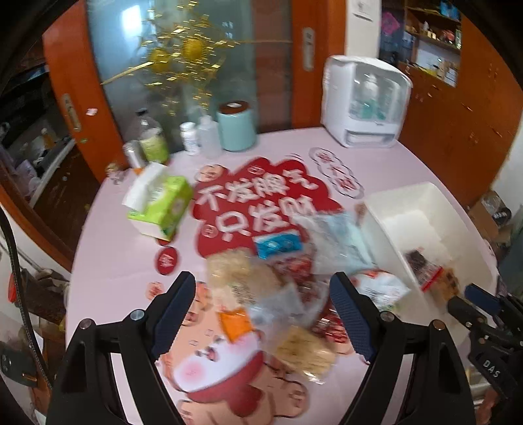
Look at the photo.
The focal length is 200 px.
Along its longest axis, how long is the blue packet at (287, 241)? No need to be exact.
Around 8 centimeters
